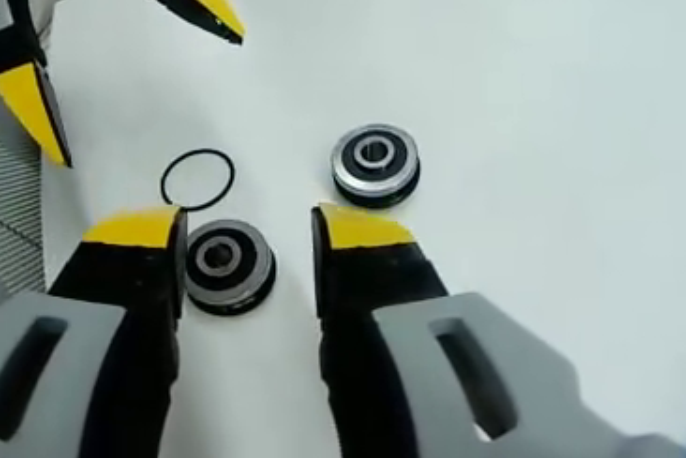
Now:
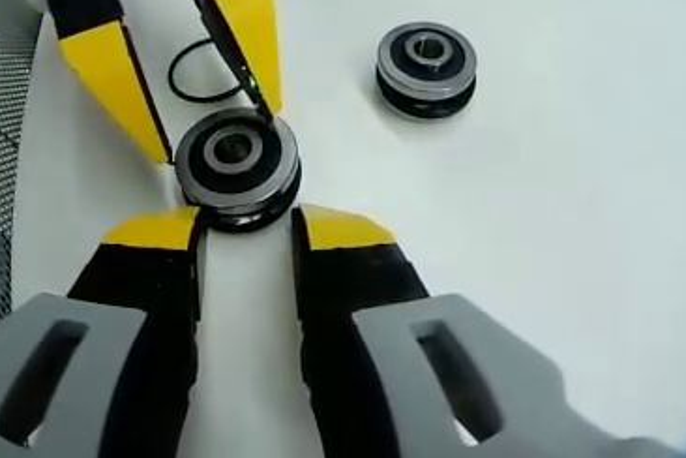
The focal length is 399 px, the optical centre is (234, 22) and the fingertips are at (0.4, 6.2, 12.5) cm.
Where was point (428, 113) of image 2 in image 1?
[382, 204]
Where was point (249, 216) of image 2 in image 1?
[234, 305]
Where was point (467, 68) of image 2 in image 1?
[410, 161]
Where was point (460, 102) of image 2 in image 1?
[409, 189]
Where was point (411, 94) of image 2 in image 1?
[363, 194]
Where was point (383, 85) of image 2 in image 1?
[338, 187]
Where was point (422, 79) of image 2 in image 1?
[371, 181]
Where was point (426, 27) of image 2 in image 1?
[372, 130]
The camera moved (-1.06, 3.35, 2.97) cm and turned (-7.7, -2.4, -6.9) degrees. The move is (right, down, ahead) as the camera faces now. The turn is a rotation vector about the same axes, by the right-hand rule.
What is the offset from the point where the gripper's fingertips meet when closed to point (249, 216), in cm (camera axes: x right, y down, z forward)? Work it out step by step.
Same point in image 1: (234, 305)
Lens distortion: too large to triangulate
Estimated depth ≈ 11.3 cm
Right of the camera ≈ 0.5 cm
Down from the camera ≈ 6.0 cm
Offset = (right, down, depth) − fingertips = (0.5, 6.0, 11.3) − (0.4, 6.2, 12.5) = (0.1, -0.2, -1.2) cm
Between the fingers? yes
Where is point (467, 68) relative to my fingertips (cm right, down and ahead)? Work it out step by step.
Same point in image 1: (410, 161)
Lens distortion: too large to triangulate
Estimated depth ≈ 13.3 cm
Right of the camera ≈ 8.9 cm
Down from the camera ≈ 1.8 cm
Offset = (right, down, depth) − fingertips = (8.9, 1.8, 13.3) − (0.4, 6.2, 12.5) = (8.5, -4.4, 0.8) cm
Between the fingers? no
